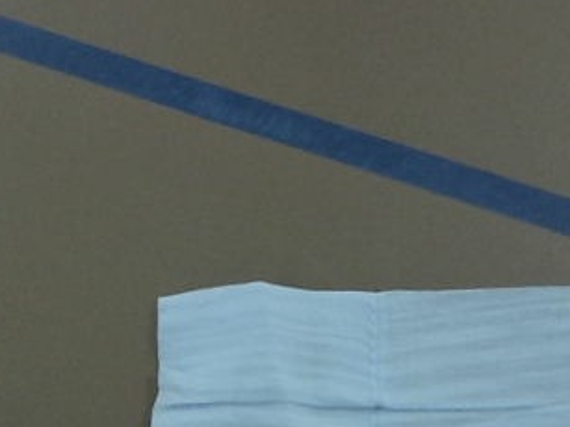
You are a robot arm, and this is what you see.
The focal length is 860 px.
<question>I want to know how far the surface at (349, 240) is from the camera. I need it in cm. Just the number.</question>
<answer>19.9</answer>
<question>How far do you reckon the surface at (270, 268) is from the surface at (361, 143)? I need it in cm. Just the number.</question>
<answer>3.9</answer>
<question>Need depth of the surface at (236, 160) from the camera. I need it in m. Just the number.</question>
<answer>0.204</answer>
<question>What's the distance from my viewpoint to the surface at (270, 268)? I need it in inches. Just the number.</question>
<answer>7.6</answer>
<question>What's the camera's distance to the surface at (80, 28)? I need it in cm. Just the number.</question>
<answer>21.3</answer>
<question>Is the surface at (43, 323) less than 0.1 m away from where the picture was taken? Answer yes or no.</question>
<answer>no</answer>
